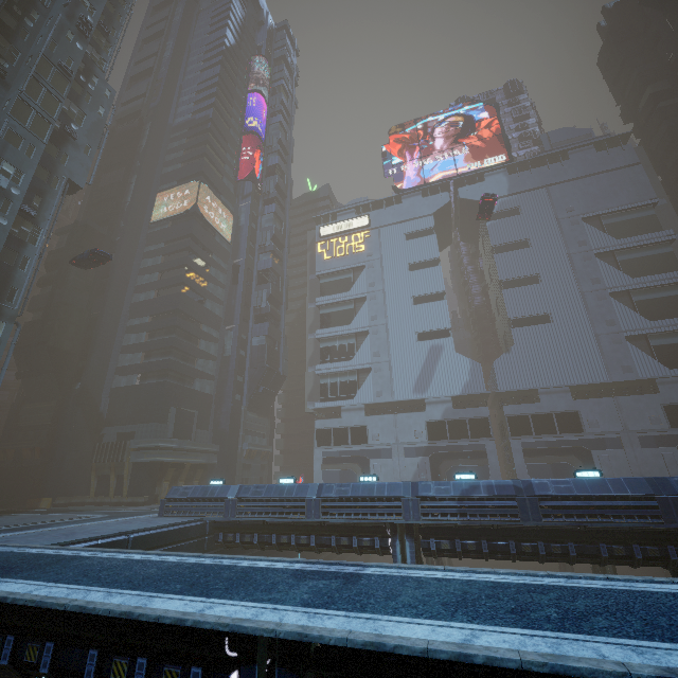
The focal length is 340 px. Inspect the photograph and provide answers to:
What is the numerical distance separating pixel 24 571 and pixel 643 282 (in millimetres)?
59028

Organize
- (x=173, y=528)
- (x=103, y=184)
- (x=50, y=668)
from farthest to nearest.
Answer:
(x=103, y=184)
(x=173, y=528)
(x=50, y=668)

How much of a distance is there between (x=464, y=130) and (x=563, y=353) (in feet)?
140

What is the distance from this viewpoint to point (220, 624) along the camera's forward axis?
238 inches

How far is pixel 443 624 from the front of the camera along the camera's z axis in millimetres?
5801

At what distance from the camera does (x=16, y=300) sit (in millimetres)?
27516

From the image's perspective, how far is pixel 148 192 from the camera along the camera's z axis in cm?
5394

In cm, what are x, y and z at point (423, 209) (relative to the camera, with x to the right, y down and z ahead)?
(1421, -2189, 5719)

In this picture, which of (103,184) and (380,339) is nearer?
(380,339)

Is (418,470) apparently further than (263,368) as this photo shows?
No

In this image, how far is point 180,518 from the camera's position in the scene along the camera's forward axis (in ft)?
75.3

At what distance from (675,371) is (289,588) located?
49504mm

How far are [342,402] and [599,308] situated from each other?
35667mm

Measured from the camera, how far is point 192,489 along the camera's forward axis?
2456 centimetres

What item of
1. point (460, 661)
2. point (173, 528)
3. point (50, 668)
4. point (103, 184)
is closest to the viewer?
point (460, 661)

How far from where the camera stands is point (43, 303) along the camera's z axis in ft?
141

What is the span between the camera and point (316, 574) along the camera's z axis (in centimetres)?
895

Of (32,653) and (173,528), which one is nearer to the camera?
(32,653)

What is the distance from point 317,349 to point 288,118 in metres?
55.6

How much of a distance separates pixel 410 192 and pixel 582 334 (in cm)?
3489

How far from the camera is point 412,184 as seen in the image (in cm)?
5950

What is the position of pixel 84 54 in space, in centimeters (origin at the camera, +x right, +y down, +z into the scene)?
(-2750, -3070, 3659)

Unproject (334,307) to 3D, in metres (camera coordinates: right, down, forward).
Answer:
(-0.80, -5.24, 56.81)
